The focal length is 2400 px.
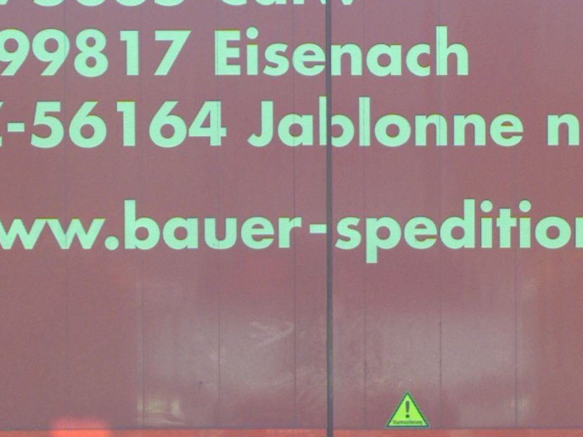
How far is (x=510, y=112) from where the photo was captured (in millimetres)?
6355

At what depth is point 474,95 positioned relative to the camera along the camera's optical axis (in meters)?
6.39

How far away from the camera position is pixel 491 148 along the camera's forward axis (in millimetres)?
6494

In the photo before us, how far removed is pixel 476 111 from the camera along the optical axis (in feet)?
20.8

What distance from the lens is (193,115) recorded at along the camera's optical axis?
249 inches

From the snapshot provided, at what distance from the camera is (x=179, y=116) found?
21.1 ft

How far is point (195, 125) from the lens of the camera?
6341 mm

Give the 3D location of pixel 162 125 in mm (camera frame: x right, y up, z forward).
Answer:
(-340, 246, 6385)

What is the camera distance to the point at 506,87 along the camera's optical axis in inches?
253

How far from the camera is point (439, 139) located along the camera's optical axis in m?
6.48

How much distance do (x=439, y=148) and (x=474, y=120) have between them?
0.60 ft

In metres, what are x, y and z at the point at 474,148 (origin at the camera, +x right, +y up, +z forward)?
(0.49, 0.19, 6.46)

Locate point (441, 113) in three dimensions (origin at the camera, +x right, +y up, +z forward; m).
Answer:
(0.40, 0.28, 6.43)
